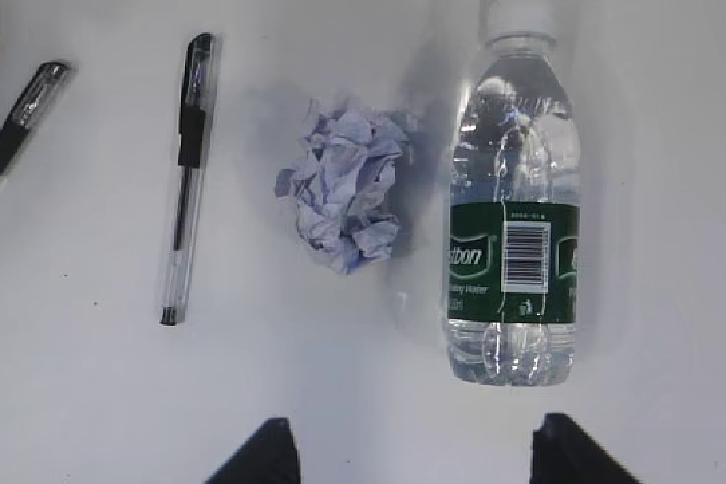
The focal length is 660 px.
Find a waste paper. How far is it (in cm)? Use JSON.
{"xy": [346, 183], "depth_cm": 29.1}
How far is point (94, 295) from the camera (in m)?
0.354
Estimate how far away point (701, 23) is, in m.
0.338
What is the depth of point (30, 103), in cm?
34.5
